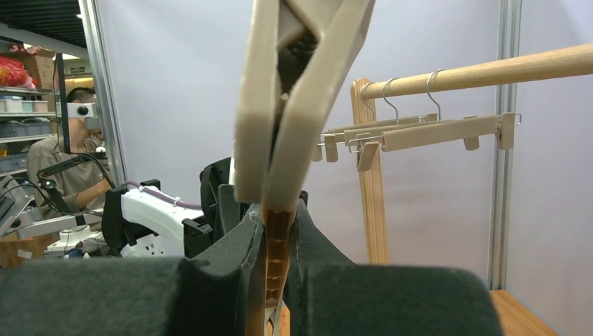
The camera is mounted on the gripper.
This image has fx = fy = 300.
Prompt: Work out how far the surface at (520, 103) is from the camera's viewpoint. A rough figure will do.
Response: 29in.

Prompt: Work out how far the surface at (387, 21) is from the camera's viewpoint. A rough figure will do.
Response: 28in.

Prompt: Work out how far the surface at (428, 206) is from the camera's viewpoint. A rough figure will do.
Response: 32in.

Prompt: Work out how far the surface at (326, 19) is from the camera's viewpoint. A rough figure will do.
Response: 3in.

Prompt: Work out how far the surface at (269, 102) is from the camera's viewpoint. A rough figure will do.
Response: 3in.

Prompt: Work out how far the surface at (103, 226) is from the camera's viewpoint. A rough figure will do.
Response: 21in.

